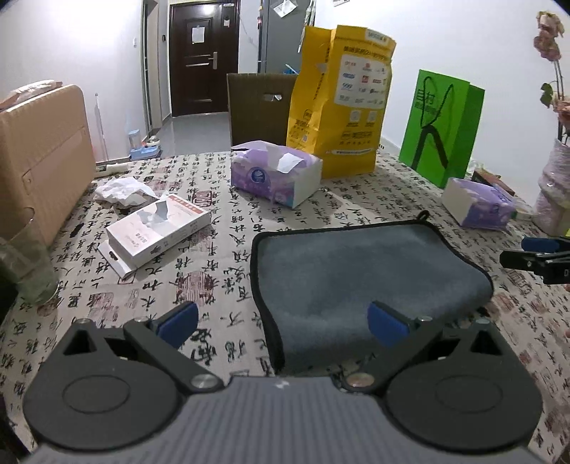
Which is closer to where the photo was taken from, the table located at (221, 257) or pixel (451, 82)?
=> The table located at (221, 257).
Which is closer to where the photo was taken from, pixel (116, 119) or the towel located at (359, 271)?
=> The towel located at (359, 271).
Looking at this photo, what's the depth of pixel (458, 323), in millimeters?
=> Approximately 259 millimeters.
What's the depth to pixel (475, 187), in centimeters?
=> Approximately 42 centimeters.
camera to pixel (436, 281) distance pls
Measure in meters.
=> Approximately 0.28 meters.
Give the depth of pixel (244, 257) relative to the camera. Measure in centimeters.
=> Approximately 34 centimeters.
